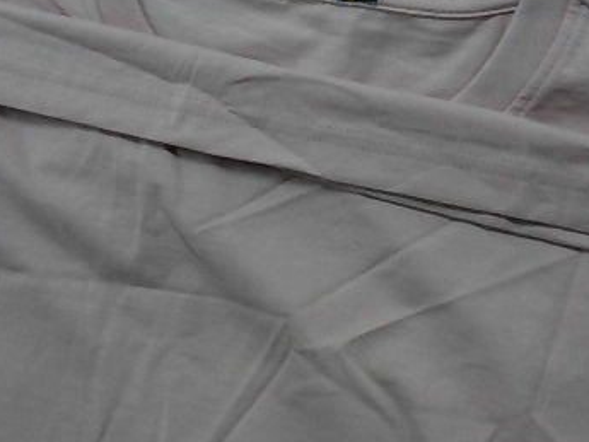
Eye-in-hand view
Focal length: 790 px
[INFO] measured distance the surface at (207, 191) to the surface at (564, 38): 140 mm
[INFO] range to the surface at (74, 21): 303 mm
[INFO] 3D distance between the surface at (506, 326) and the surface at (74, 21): 197 mm
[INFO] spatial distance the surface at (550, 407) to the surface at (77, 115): 202 mm
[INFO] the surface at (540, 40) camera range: 276 mm
